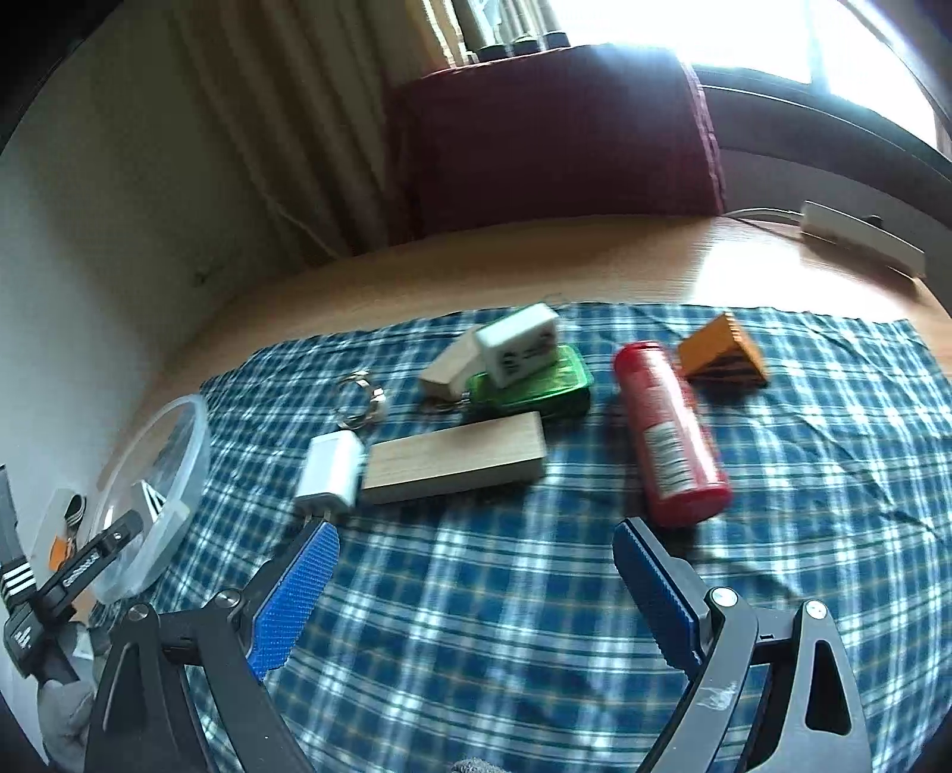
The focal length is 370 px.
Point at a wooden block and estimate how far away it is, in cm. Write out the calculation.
Location: (494, 452)
Edges: (364, 474), (544, 444)
Span in the image = sqrt((544 - 364)^2 + (474 - 444)^2) = 182 px
Physical span ≈ 9.3 cm
Distance = focal length * physical span / span in the image = 370 * 9.3 / 182 = 18.9 cm
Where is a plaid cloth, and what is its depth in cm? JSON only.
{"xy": [477, 624], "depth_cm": 13.7}
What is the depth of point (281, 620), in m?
0.07
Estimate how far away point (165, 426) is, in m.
0.30
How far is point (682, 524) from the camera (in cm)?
12.9
